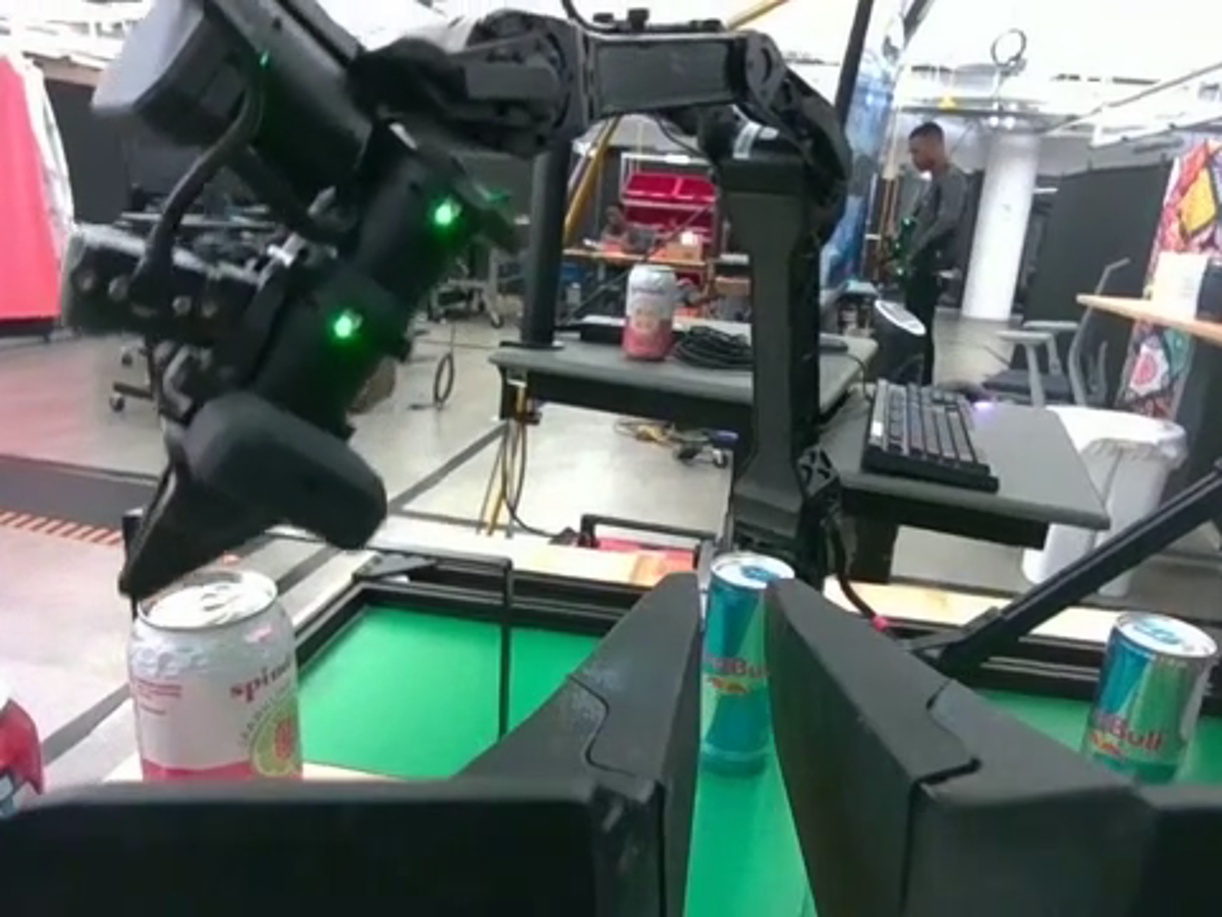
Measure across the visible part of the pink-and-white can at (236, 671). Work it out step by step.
Actual size ≈ 6.8 cm
Edge pixels: (128, 677), (296, 669)
Apparent size = √((296 - 128)² + (677 - 669)²) = 168 px
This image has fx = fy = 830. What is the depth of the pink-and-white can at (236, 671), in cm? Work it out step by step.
Depth = focal length · actual size / apparent size = 830 · 6.8 / 168 = 33.6 cm
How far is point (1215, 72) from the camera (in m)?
4.244
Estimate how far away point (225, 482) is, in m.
0.249
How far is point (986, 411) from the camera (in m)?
1.318
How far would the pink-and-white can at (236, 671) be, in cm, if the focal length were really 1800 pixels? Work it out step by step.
Depth = focal length · actual size / apparent size = 1800 · 6.8 / 168 = 72.9 cm
